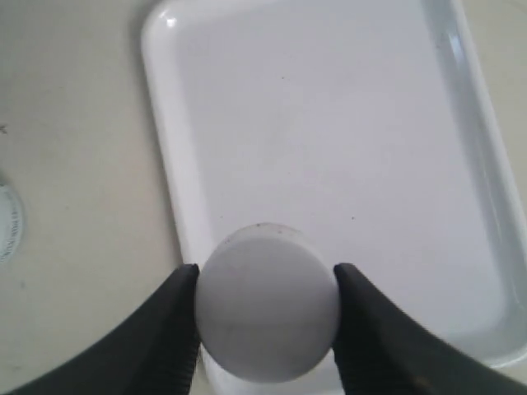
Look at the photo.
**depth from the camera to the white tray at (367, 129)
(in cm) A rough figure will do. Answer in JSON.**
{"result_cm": 26}

